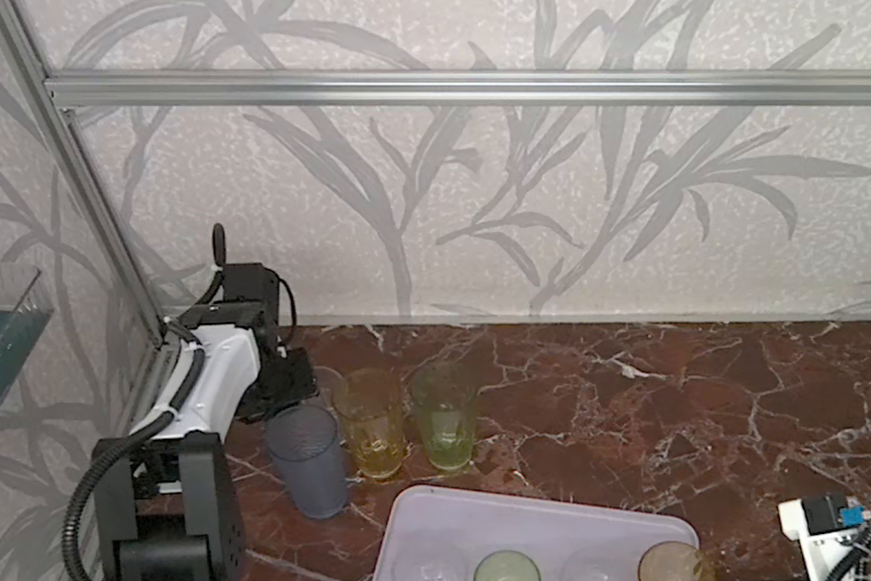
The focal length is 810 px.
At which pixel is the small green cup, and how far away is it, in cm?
(504, 580), 93.0 cm
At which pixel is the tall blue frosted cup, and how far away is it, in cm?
(311, 454), 91.5 cm
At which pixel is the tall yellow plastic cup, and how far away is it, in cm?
(379, 427), 100.3 cm
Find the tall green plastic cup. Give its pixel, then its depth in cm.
(448, 418), 100.3 cm
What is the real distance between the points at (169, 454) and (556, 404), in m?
0.62
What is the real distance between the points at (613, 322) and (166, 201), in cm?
66.9
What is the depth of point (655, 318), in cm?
127.0
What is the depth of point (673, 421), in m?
1.12
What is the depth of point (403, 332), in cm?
124.0
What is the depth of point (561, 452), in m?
1.09
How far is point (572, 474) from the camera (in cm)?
107.6
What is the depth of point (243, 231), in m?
1.15
